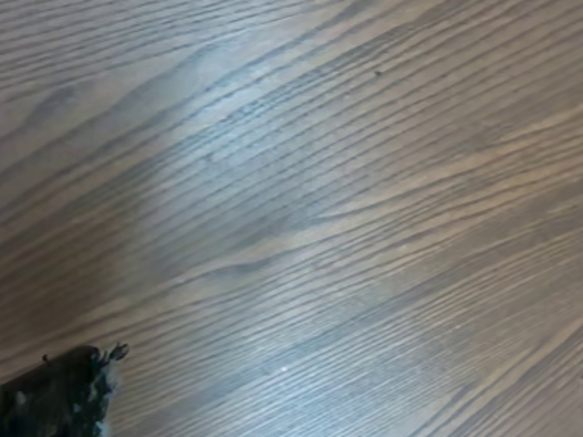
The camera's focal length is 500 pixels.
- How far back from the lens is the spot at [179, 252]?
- roughly 30.4 centimeters
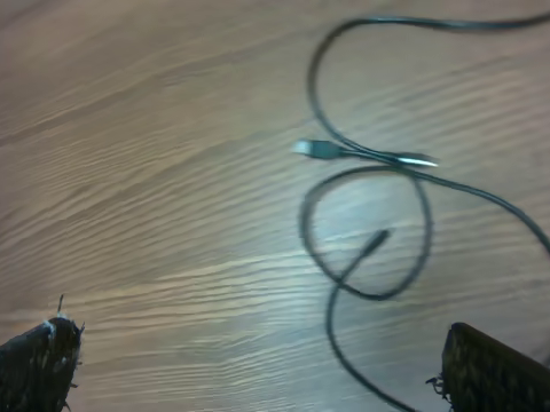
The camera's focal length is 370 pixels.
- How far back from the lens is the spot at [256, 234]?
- roughly 36.0 centimeters
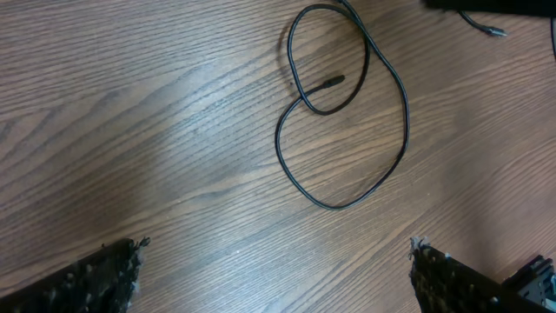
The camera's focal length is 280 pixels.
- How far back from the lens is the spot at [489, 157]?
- roughly 45.0 centimeters
